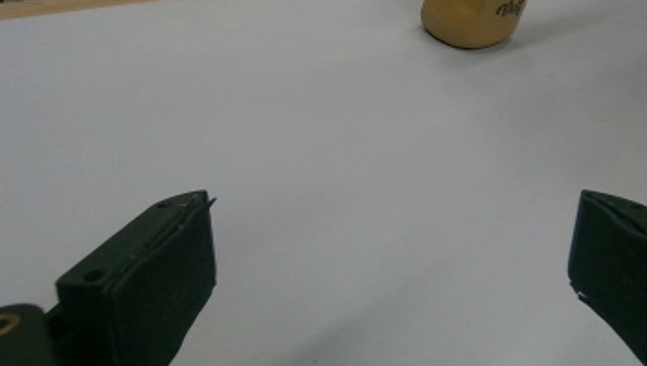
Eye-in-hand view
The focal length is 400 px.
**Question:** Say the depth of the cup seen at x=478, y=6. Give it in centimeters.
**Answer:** approx. 29.1 centimeters

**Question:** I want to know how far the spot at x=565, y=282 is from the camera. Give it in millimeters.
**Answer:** approx. 165 millimeters

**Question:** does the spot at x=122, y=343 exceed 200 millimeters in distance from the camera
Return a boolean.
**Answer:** false

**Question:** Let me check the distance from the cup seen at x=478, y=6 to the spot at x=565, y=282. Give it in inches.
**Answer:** approx. 8.5 inches

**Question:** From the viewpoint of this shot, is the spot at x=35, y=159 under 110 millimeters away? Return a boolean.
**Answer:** false

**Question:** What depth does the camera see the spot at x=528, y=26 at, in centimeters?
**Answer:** approx. 35.9 centimeters

